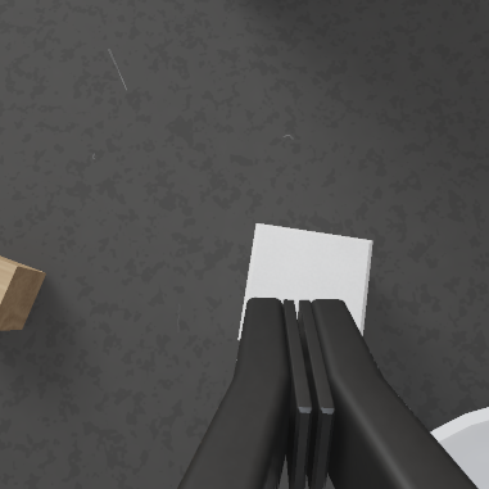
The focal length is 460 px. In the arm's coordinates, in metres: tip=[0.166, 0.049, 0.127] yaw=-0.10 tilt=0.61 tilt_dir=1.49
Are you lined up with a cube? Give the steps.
Cube: at (309, 268)
Going straight down, the gripper lands at: (282, 333)
Gap right in the image ≈ 0.007 m
Gap up in the image ≈ 0.018 m
Image right, in the arm's axes = (cos(yaw), sin(yaw)) = (cos(-0.10), sin(-0.10)) = (0.995, -0.100)
Image up, in the arm's axes = (-sin(yaw), cos(yaw)) = (0.100, 0.995)
Move = gap right × image right + gap up × image up = 0.007 × (0.995, -0.100) + 0.018 × (0.100, 0.995) = (0.009, 0.017) m
Goal = tip + move = (0.166, 0.049) + (0.009, 0.017) = (0.175, 0.066) m
Distance to move = √(0.009² + 0.017²) = 0.019 m
Lined up (within 0.02 m)? 0.019 < 0.02, so yes
